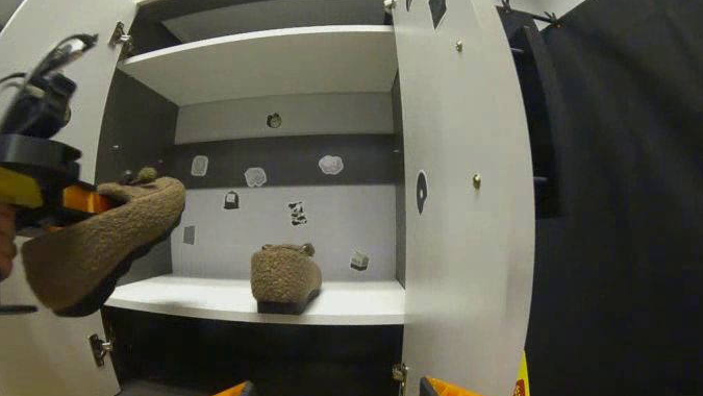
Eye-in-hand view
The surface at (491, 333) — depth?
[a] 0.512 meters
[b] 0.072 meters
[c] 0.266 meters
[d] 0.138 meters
d
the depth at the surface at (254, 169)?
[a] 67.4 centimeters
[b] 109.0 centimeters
a
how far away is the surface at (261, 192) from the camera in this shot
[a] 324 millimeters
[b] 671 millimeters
b
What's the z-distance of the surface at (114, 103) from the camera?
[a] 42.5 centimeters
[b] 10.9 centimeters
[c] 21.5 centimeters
a
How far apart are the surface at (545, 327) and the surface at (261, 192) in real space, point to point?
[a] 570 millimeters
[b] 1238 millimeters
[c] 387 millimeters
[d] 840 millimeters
d
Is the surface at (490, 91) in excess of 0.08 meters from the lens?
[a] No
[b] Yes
b
